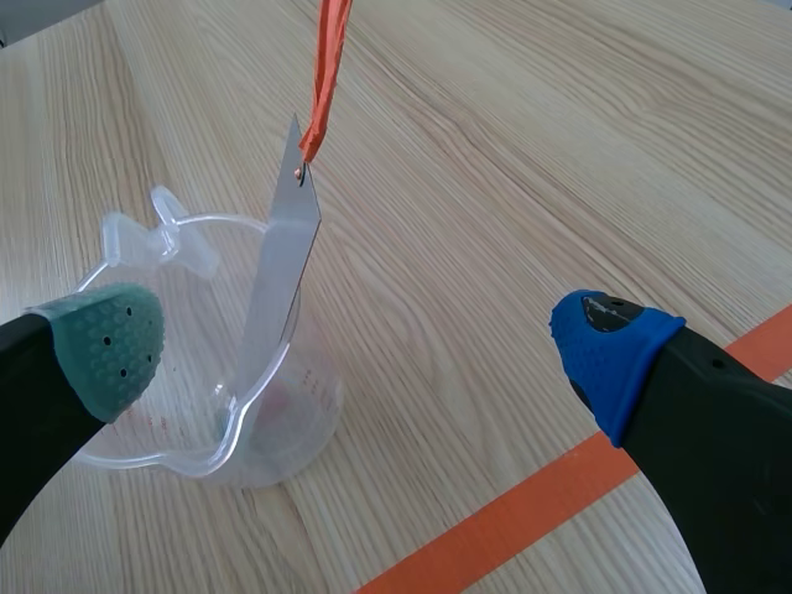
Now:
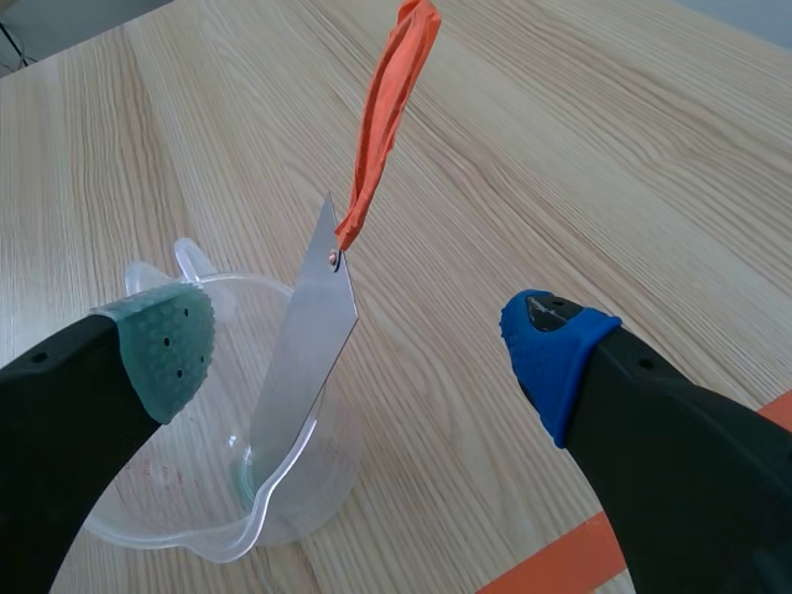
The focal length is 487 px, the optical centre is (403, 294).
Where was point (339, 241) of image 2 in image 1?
[303, 154]
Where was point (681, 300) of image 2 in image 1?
[658, 242]
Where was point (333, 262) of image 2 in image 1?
[298, 177]
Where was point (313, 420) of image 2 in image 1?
[286, 343]
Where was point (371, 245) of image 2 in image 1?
[353, 203]
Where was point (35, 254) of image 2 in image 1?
[19, 226]
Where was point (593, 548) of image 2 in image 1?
[572, 478]
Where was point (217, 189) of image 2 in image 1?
[199, 157]
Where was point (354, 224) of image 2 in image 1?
[316, 132]
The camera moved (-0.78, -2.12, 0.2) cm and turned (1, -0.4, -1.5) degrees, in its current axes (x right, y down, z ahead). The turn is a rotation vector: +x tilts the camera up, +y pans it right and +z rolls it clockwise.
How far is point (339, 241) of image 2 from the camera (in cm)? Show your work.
Match in image 1: (303, 154)
Lens distortion: small
Without the rotation = (303, 154) rotated by (-1, 0.4, 1.5) degrees = (311, 161)
Disparity in y = 161 - 241 = -80 px
Pixels from centre = 161 - 294 = -133 px
Depth = (focal length * move down - pixels from centre * move ahead) / disparity = (487 * (-2.12) - (-133) * 0.2) / (-80) = (-1032.44 - (-26.6)) / (-80) = -1005.84 / (-80) = 12.6 cm
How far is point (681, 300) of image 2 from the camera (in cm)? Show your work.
Match in image 1: (658, 242)
Lens distortion: small
Without the rotation = (658, 242) rotated by (-1, 0.4, 1.5) degrees = (663, 257)
Disparity in y = 257 - 300 = -43 px
Pixels from centre = 257 - 294 = -37 px
Depth = (focal length * move down - pixels from centre * move ahead) / disparity = (487 * (-2.12) - (-37) * 0.2) / (-43) = (-1032.44 - (-7.4)) / (-43) = -1025.04 / (-43) = 23.8 cm
